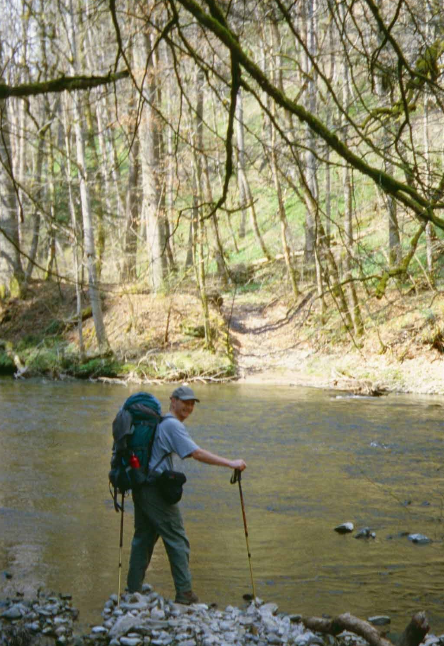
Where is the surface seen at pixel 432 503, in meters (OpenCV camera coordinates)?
(2.76, 2.36, 9.86)

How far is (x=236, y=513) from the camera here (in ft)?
31.4

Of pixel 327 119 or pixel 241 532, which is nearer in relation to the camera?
pixel 241 532

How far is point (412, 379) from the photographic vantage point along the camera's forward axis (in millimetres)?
19819

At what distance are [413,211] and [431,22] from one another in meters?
2.96

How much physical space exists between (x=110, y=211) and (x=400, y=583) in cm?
2612

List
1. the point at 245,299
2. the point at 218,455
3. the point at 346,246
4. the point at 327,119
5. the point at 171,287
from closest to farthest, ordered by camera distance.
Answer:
the point at 346,246 < the point at 218,455 < the point at 327,119 < the point at 171,287 < the point at 245,299

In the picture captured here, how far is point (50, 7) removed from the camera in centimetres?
659

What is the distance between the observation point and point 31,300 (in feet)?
93.1

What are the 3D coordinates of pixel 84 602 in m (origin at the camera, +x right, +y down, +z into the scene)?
(-1.16, 2.36, 6.40)

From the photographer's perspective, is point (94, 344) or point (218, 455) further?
point (94, 344)

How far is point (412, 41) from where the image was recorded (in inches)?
439

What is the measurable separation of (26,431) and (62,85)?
36.6ft

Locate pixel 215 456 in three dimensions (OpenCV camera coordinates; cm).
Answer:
(-5, 110, 624)

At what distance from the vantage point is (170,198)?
28.0 m

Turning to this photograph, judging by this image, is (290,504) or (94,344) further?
(94,344)

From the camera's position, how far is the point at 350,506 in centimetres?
978

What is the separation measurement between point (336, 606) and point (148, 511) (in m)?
1.80

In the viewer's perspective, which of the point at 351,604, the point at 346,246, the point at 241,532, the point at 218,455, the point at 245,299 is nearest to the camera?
the point at 346,246

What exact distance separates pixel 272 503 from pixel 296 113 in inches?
273

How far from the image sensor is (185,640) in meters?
5.51

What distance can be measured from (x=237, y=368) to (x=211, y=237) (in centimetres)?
400

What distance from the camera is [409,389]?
1946cm
